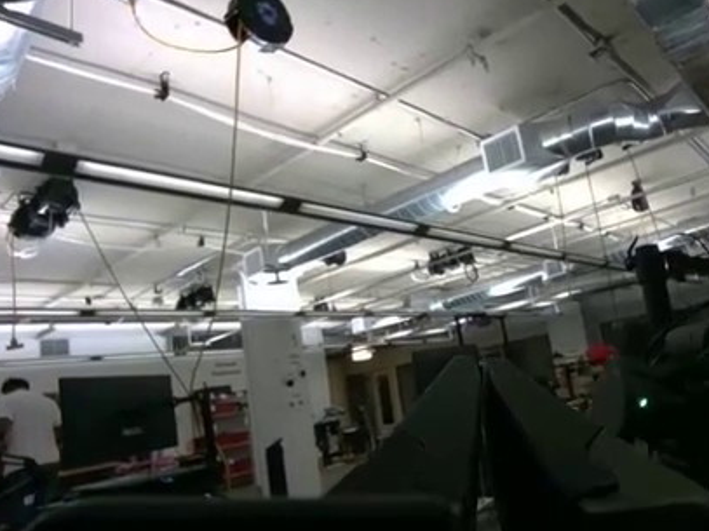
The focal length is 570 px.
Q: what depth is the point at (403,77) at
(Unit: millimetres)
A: 3212
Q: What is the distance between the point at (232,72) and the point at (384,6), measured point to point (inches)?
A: 34.2
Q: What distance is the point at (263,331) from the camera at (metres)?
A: 3.588
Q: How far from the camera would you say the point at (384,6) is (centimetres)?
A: 272.6
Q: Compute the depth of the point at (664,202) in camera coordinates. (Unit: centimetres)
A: 451.0
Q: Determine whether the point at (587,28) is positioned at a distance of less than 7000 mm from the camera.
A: yep
